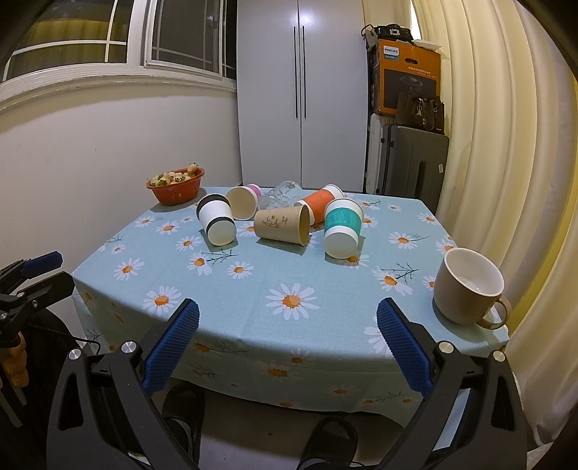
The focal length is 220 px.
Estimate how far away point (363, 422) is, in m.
0.421
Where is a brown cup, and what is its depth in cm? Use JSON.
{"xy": [284, 224], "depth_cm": 36.4}
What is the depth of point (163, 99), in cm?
78.6
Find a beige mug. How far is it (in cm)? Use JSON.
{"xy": [458, 302], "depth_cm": 19.5}
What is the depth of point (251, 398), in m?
0.344
